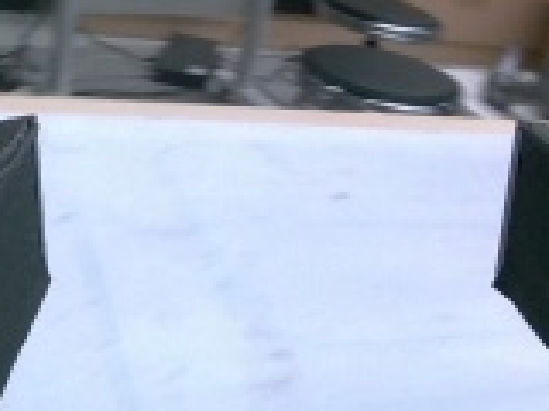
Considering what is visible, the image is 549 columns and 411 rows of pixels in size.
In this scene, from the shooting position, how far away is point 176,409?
24.5cm

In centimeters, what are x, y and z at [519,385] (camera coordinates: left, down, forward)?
(-9.2, 6.7, 29.9)

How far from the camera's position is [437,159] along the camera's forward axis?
1.596 feet

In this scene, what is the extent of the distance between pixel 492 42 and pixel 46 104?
302.2cm

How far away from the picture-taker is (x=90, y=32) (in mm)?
2623

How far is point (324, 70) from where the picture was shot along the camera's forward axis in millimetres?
1378

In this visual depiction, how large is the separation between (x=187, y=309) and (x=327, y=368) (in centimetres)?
5.7

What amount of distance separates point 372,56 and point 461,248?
1.170 m

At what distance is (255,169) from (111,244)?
121 millimetres

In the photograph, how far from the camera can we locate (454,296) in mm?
346

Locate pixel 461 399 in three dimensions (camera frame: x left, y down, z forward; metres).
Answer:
(-0.066, 0.069, 0.284)

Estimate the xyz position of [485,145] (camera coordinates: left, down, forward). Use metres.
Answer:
(-0.143, -0.043, 0.526)

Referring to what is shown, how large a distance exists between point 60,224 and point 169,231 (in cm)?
4.9

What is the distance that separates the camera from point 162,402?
9.71 inches

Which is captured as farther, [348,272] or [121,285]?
[348,272]

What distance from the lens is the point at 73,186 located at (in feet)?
1.167

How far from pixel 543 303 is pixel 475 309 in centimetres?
24.9

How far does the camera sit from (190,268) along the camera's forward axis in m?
0.318

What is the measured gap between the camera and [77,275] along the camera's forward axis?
29.5 centimetres
